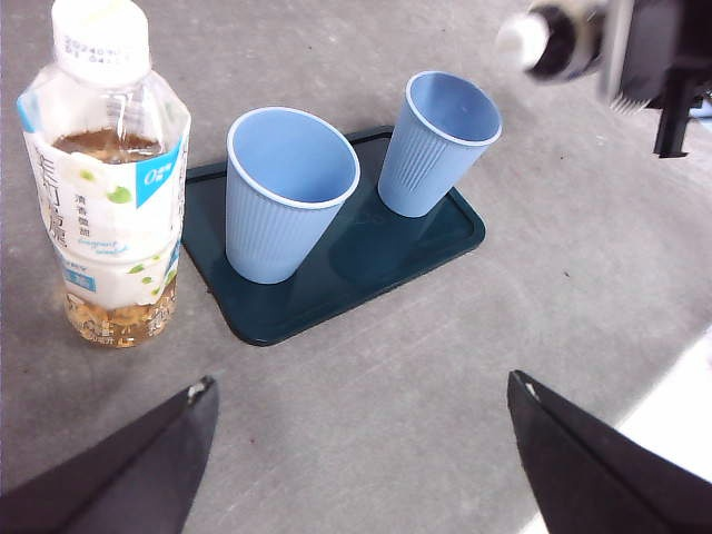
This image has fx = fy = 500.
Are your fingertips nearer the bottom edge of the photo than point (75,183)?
Yes
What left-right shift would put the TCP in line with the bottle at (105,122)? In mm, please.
Left: 99 mm
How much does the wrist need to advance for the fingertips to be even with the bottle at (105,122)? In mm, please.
93 mm
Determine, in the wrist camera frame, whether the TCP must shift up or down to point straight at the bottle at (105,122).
Up
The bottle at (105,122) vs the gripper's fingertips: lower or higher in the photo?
Higher
